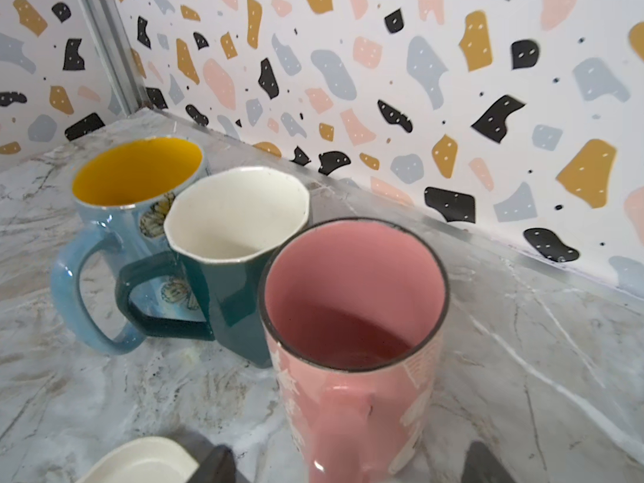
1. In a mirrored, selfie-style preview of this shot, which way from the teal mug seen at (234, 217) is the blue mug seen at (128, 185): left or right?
right
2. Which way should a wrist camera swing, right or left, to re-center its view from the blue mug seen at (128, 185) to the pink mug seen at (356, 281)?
right
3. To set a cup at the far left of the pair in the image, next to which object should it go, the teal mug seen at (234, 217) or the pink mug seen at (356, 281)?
the teal mug
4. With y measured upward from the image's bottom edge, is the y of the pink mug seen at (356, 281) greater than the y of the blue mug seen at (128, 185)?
no
